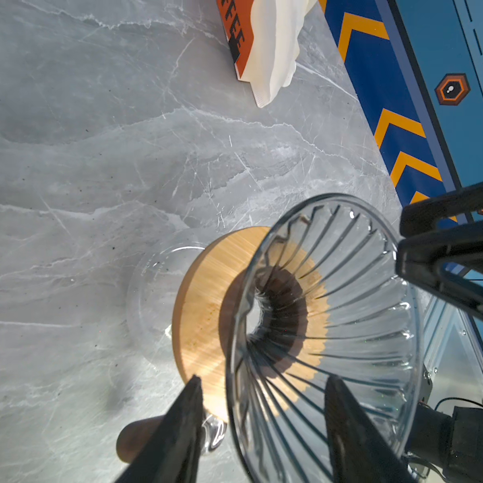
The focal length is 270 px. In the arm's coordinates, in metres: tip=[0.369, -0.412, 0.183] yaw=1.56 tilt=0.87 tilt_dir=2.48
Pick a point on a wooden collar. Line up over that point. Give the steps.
Wooden collar: pixel (207, 301)
Spot straight below the gripper: (208, 364)
Error right in the picture ≈ -0.002 m
Error up in the picture ≈ 0.028 m
Picture right, in the arm's axes = (cos(yaw), sin(yaw)) = (cos(1.56), sin(1.56)) = (0.011, 1.000)
Picture up, in the arm's axes = (-sin(yaw), cos(yaw)) = (-1.000, 0.011)
Move = error right · picture right + error up · picture up = -0.002 · (0.011, 1.000) + 0.028 · (-1.000, 0.011) = (-0.028, -0.002) m
Goal = tip + move = (0.369, -0.412) + (-0.028, -0.002) = (0.341, -0.414) m
Length of the move = √((-0.028)² + (-0.002)²) = 0.028 m
Already lined up (within 0.02 m)? 0.028 ≥ 0.02, so no
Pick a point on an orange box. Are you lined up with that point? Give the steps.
Orange box: pixel (232, 37)
Spot straight below the gripper: (208, 364)
Error right in the picture ≈ 0.064 m
Error up in the picture ≈ 0.292 m
Picture right, in the arm's axes = (cos(yaw), sin(yaw)) = (cos(1.56), sin(1.56)) = (0.011, 1.000)
Picture up, in the arm's axes = (-sin(yaw), cos(yaw)) = (-1.000, 0.011)
Move = error right · picture right + error up · picture up = 0.064 · (0.011, 1.000) + 0.292 · (-1.000, 0.011) = (-0.291, 0.067) m
Goal = tip + move = (0.369, -0.412) + (-0.291, 0.067) = (0.078, -0.345) m
Length of the move = √((-0.291)² + 0.067²) = 0.299 m
Lined up (within 0.02 m)? 0.299 ≥ 0.02, so no
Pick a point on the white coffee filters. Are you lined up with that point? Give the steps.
White coffee filters: pixel (274, 50)
Spot straight below the gripper: (208, 364)
Error right in the picture ≈ 0.085 m
Error up in the picture ≈ 0.250 m
Picture right, in the arm's axes = (cos(yaw), sin(yaw)) = (cos(1.56), sin(1.56)) = (0.011, 1.000)
Picture up, in the arm's axes = (-sin(yaw), cos(yaw)) = (-1.000, 0.011)
Move = error right · picture right + error up · picture up = 0.085 · (0.011, 1.000) + 0.250 · (-1.000, 0.011) = (-0.249, 0.088) m
Goal = tip + move = (0.369, -0.412) + (-0.249, 0.088) = (0.120, -0.324) m
Length of the move = √((-0.249)² + 0.088²) = 0.264 m
Lined up (within 0.02 m)? 0.264 ≥ 0.02, so no
